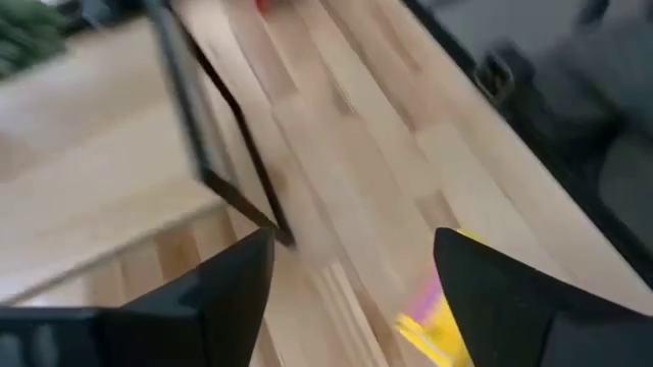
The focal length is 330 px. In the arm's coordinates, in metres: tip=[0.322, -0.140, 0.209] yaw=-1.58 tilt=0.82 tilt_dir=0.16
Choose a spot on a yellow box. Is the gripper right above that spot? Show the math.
Yellow box: pixel (440, 325)
Spot straight below the gripper: (382, 310)
Gap right in the image ~ 0.035 m
Gap up in the image ~ -0.021 m
Image right, in the arm's axes = (cos(yaw), sin(yaw)) = (cos(-1.58), sin(-1.58)) = (-0.009, -1.000)
Image up, in the arm's axes = (-sin(yaw), cos(yaw)) = (1.000, -0.009)
Move = gap right * image right + gap up * image up = 0.035 * (-0.009, -1.000) + (-0.021) * (1.000, -0.009) = (-0.021, -0.035) m
Target = tip + move = (0.322, -0.140) + (-0.021, -0.035) = (0.301, -0.175) m
Distance to move = sqrt((-0.021)**2 + (-0.035)**2) = 0.041 m
Lined up (within 0.02 m)? 0.041 >= 0.02, so no
